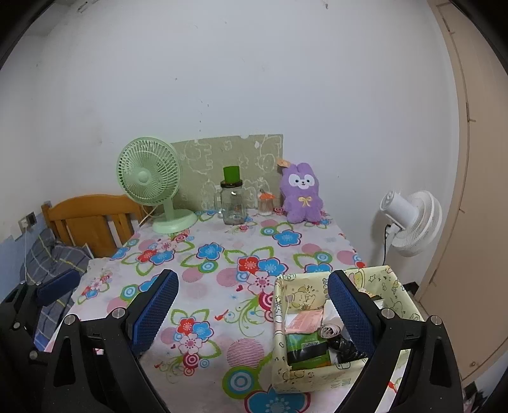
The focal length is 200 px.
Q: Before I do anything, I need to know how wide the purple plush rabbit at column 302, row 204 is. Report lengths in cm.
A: 11.8 centimeters.
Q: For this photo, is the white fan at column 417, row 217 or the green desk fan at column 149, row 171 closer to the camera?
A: The green desk fan.
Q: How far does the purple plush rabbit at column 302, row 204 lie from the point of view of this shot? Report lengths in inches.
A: 24.1 inches.
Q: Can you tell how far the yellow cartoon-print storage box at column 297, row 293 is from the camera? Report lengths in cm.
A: 27.9 centimeters.
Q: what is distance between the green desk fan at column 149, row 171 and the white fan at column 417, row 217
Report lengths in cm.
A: 93.9 centimeters.
